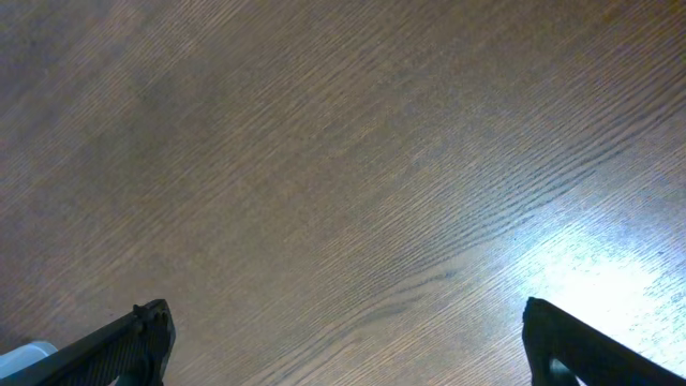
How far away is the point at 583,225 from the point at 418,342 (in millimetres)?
162

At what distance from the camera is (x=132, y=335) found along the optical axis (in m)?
0.08

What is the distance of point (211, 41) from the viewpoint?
0.28m

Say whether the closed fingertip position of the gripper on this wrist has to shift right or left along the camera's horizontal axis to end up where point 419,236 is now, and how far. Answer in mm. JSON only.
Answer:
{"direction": "right", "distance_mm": 65}

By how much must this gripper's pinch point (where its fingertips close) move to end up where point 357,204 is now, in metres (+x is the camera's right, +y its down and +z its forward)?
(0.014, -0.025, 0.188)

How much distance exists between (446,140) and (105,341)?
0.25 m

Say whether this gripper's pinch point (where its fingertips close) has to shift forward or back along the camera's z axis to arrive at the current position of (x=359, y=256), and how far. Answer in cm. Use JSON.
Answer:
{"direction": "forward", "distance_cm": 19.2}

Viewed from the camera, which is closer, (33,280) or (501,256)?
(501,256)

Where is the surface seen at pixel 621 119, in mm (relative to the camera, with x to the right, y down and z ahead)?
(215, -55, 263)

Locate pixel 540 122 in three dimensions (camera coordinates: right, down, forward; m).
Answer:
(0.156, -0.053, 0.268)

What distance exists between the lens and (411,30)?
26.8 centimetres

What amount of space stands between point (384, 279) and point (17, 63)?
1.176 ft

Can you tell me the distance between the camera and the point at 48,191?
301 millimetres

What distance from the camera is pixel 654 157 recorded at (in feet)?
0.87

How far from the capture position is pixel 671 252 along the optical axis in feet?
0.88

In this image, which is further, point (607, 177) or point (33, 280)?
point (33, 280)

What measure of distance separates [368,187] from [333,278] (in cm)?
8.1

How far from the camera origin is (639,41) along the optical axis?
0.845 feet

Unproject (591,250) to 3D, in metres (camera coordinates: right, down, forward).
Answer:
(0.200, 0.047, 0.274)

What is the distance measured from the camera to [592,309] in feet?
0.91

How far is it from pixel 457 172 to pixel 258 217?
16.5cm

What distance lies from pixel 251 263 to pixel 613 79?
319 mm

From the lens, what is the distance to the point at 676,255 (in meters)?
0.27

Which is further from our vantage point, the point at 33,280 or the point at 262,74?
the point at 33,280

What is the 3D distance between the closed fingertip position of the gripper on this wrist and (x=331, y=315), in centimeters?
21.0
